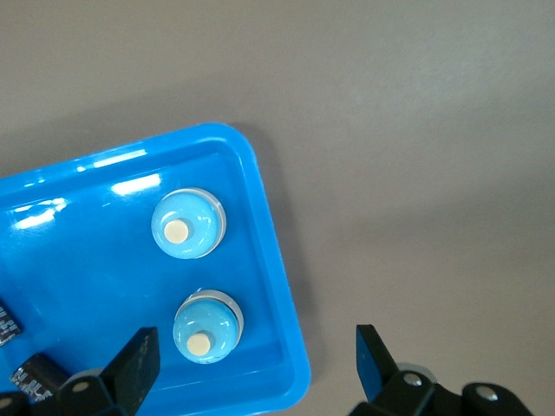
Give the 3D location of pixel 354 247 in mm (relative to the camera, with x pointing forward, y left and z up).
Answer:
(310, -69, -35)

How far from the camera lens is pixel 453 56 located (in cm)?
28.1

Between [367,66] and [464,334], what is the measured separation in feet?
0.870

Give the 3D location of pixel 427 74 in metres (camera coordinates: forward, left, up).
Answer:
(0.284, -0.126, 0.115)

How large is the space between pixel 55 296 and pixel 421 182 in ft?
1.207

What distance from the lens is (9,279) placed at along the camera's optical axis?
32.8 centimetres

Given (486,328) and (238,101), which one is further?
(486,328)

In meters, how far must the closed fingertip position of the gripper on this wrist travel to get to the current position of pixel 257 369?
0.193

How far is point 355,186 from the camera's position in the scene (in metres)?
0.302

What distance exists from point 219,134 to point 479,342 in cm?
30.8

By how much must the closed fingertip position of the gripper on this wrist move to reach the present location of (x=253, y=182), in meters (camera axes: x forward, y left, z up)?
(0.110, 0.010, 0.082)

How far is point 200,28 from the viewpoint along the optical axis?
0.287 meters

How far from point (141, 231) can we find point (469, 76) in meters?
0.323

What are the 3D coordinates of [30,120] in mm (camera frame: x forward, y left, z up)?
(307, 230, 82)

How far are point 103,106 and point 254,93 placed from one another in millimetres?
138

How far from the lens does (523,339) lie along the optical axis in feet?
1.035

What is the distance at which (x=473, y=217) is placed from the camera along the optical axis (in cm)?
30.0

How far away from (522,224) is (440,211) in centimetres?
7.4

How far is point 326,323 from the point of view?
324 mm

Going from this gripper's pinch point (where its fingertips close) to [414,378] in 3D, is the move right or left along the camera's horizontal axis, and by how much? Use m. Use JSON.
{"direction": "right", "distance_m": 0.052}

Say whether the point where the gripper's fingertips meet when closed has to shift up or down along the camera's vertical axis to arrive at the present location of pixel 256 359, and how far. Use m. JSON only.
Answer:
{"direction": "down", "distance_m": 0.089}

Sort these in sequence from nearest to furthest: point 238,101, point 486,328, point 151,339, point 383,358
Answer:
point 383,358 → point 151,339 → point 238,101 → point 486,328

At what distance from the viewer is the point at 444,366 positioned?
324mm

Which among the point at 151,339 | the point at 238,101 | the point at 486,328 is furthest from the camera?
the point at 486,328

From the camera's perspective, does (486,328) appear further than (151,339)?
Yes

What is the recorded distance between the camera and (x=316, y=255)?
313mm

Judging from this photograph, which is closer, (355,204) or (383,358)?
(383,358)
